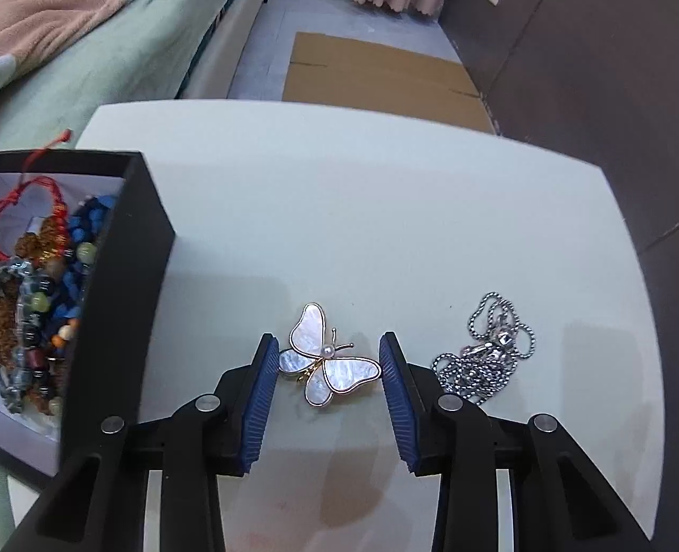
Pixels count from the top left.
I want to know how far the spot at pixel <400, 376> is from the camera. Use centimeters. 9.3cm
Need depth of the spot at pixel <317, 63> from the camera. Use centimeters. 90.7cm
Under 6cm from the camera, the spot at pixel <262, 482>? nope
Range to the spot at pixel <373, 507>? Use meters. 0.115m
